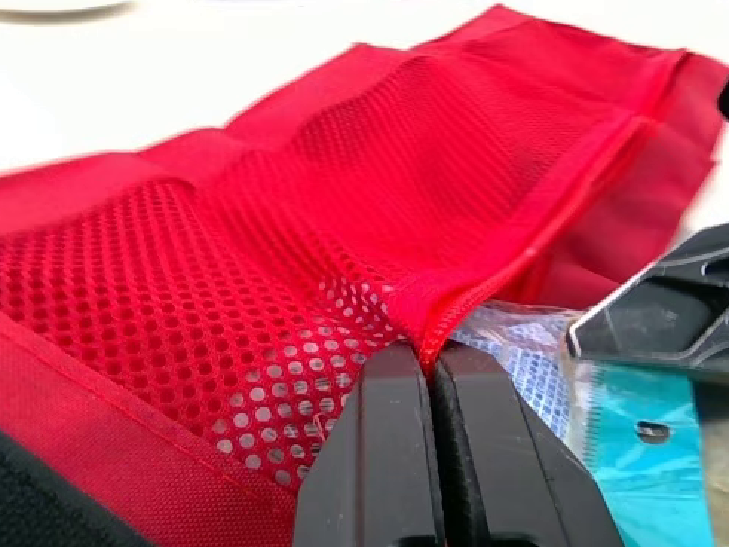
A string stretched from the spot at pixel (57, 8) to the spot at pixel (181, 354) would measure 33 cm.
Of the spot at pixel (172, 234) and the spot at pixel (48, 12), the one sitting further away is the spot at pixel (48, 12).
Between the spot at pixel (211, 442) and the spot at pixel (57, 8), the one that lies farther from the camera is the spot at pixel (57, 8).
